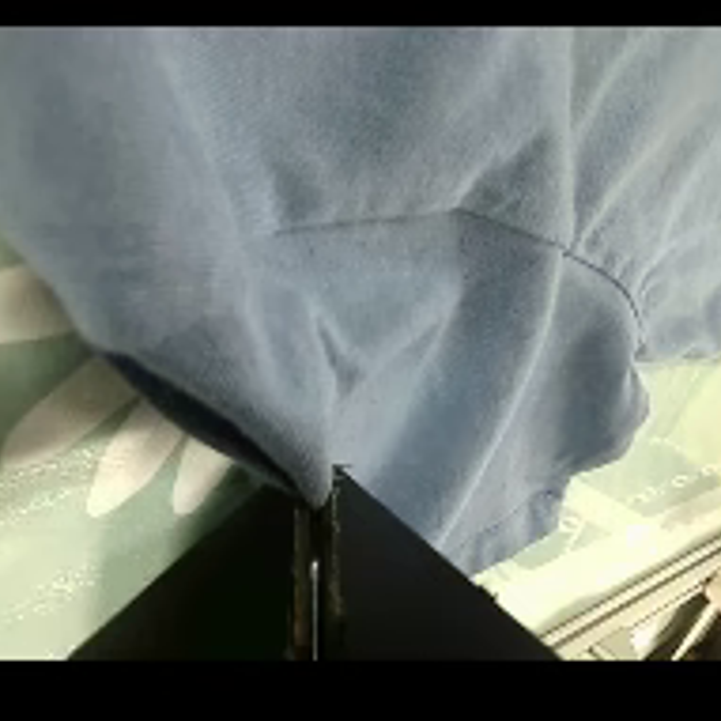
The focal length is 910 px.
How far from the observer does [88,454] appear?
0.490 ft

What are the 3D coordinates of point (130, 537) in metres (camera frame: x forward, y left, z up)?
(0.168, 0.043, -0.033)

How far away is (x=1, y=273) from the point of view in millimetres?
120

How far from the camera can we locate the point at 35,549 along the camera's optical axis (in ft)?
0.50

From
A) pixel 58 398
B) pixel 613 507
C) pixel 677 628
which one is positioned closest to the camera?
pixel 58 398

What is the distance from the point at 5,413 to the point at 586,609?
35.7cm

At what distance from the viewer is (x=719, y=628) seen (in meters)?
0.64

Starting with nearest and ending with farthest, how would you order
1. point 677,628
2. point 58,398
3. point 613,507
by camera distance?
point 58,398
point 613,507
point 677,628

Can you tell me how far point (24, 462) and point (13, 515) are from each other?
0.01m

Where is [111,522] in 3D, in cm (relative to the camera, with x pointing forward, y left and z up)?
(16.2, 4.5, -2.9)

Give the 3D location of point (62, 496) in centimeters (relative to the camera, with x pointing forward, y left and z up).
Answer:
(15.0, 5.0, -2.3)

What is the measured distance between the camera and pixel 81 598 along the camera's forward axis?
0.17 metres

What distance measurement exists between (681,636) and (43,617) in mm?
550

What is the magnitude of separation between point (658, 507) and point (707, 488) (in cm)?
5.5

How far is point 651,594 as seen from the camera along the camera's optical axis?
49.6 centimetres

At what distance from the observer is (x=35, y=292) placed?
125mm

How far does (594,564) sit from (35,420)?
12.24 inches

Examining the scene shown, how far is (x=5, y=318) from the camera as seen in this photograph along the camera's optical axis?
0.408 feet

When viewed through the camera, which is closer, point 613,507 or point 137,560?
point 137,560

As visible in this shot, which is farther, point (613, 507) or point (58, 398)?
point (613, 507)

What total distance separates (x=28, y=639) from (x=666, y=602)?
0.44 metres

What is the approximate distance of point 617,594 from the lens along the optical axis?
45.4cm

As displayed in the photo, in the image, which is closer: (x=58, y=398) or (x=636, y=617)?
(x=58, y=398)
